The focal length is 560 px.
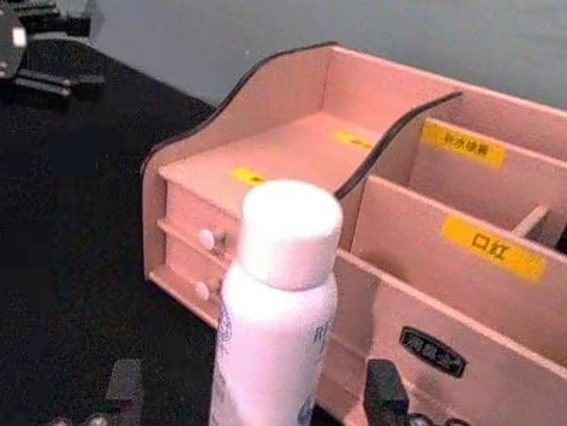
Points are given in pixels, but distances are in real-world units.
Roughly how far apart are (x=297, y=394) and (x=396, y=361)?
0.07 meters

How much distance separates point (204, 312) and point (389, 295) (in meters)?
0.13

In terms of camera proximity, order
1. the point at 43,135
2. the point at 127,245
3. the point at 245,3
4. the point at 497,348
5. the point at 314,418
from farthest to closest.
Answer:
the point at 245,3 > the point at 43,135 > the point at 127,245 > the point at 314,418 > the point at 497,348

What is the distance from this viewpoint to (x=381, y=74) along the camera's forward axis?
0.42 m

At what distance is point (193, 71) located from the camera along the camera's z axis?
699 mm

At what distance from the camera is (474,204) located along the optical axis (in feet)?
1.14

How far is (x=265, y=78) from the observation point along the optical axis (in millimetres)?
387

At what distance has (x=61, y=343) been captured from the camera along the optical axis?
319 mm

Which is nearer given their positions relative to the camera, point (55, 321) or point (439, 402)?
point (439, 402)

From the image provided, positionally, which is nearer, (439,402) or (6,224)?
(439,402)

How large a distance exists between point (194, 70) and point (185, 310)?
421 mm

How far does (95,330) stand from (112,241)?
0.318 ft

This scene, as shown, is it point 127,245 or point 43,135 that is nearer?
point 127,245

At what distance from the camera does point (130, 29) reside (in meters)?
0.77

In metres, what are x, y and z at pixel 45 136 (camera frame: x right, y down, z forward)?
(-0.247, -0.079, 0.556)

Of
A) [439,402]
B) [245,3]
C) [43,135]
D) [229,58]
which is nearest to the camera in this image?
[439,402]

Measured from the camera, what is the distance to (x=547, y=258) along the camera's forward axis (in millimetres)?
268

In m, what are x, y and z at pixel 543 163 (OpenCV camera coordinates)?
(0.140, -0.027, 0.314)

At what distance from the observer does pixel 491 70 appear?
1.461ft

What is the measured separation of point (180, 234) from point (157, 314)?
0.05 m

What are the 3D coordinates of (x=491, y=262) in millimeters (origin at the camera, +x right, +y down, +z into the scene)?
(102, 24, 286)

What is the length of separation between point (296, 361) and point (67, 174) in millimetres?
361

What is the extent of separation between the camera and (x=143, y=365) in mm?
318
